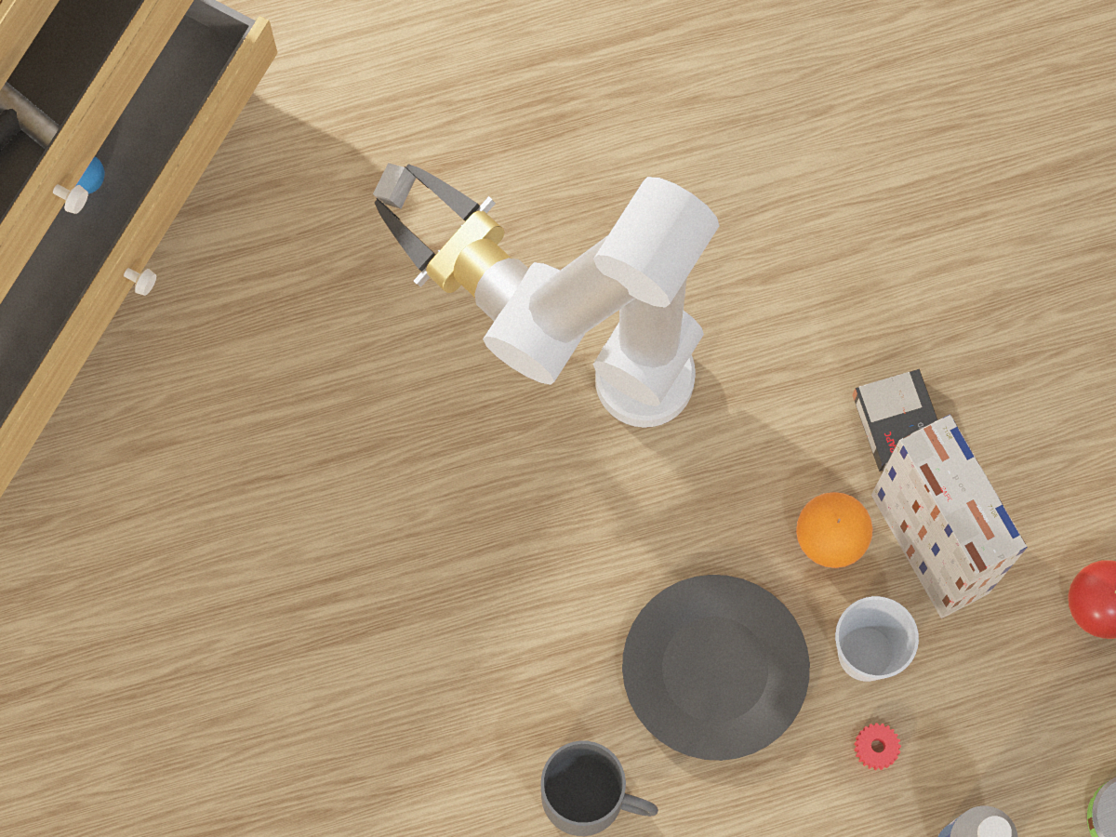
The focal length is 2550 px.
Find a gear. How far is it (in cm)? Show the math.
Position in the image: (881, 737)
Edges: (859, 731), (894, 760)
Apparent size = √((894 − 859)² + (760 − 731)²) = 45 px
Real size ≈ 4.5 cm
Distance from the camera = focal length × real size / apparent size = 2550 × 4.5 / 45 = 255.0 cm
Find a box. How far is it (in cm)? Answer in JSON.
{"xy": [947, 516], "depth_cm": 243.6}
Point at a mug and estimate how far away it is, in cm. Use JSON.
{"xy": [587, 790], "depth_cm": 258.8}
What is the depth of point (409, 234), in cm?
254.6
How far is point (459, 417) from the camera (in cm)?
269.6
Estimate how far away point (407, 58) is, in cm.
280.5
